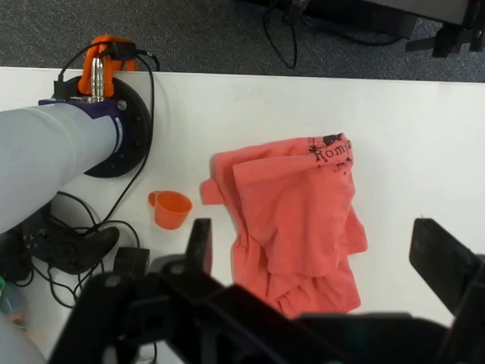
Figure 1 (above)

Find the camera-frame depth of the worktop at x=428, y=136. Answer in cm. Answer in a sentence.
The distance from the camera to the worktop at x=428, y=136 comes out to 56.8 centimetres.
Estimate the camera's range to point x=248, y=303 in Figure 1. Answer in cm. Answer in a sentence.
The distance from the camera to point x=248, y=303 in Figure 1 comes out to 9.1 centimetres.
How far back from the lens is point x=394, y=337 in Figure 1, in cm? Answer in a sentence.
From the lens, point x=394, y=337 in Figure 1 is about 8.8 centimetres away.
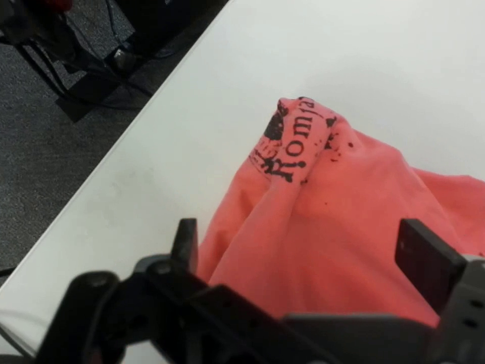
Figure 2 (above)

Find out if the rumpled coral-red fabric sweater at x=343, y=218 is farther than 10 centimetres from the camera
yes
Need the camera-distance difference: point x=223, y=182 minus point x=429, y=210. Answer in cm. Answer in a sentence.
Behind point x=429, y=210, at a greater camera distance, sits point x=223, y=182, by 5.1 centimetres.
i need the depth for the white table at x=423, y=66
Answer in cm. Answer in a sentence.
The picture puts the white table at x=423, y=66 at a depth of 30.7 centimetres.
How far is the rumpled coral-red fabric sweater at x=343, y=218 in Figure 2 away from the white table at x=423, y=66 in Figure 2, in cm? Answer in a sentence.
The distance separating the rumpled coral-red fabric sweater at x=343, y=218 in Figure 2 and the white table at x=423, y=66 in Figure 2 is roughly 15.4 centimetres.
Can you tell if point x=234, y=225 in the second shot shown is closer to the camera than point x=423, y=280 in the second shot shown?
no
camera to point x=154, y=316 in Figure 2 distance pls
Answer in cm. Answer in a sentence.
Along the camera's viewing axis, point x=154, y=316 in Figure 2 is 11.4 centimetres out.
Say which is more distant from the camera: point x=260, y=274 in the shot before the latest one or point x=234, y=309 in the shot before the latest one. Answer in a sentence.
Between point x=260, y=274 in the shot before the latest one and point x=234, y=309 in the shot before the latest one, the more distant from the lens is point x=260, y=274 in the shot before the latest one.
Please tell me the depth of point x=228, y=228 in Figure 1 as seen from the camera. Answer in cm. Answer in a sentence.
Seen from the camera, point x=228, y=228 in Figure 1 lies at a depth of 62.2 centimetres.
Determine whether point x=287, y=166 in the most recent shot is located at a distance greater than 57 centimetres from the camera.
no
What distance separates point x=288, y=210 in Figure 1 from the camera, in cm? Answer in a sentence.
The distance from the camera to point x=288, y=210 in Figure 1 comes out to 55.4 centimetres.
